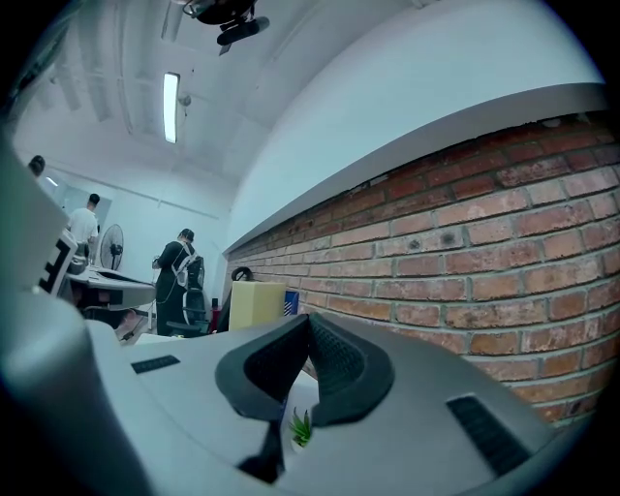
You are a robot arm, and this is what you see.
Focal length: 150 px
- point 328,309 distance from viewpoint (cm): 50
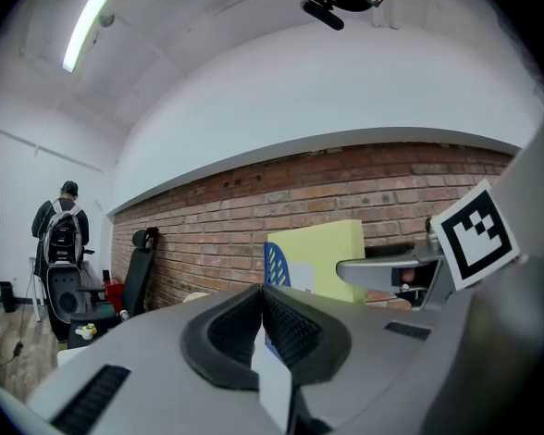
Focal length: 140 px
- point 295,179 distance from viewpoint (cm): 60
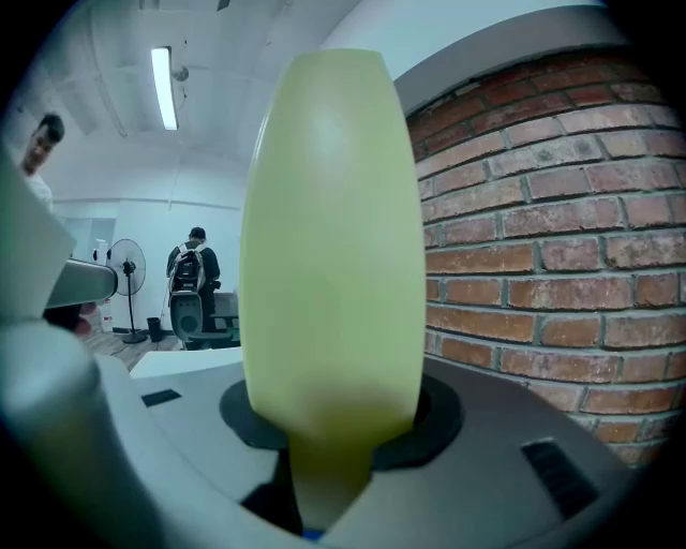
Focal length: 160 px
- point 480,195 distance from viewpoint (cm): 24
